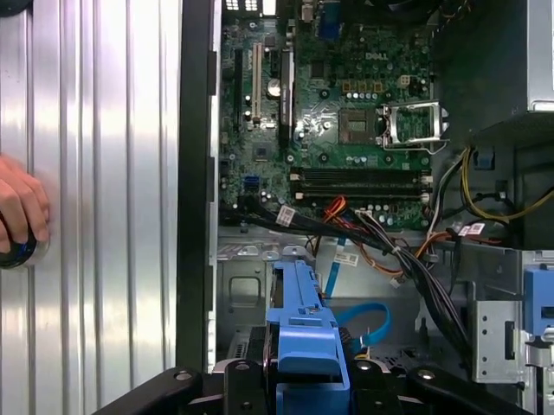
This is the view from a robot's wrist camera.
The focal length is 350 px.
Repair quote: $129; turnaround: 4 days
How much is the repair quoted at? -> The repair is quoted at $129.
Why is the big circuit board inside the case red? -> It's green, not red.
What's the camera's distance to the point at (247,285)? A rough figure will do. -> 41 cm.
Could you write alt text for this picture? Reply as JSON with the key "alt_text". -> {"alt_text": "A blue and black gripper reaches into an open desktop computer case with a green motherboard and bundled cables, while a hand rests at the left on a ribbed silver surface."}
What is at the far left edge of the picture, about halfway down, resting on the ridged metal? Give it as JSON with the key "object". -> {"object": "a person's hand holding something dark"}
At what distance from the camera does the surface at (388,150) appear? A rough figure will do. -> It's 40 cm away.
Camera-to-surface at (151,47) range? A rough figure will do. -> 42 cm or so.
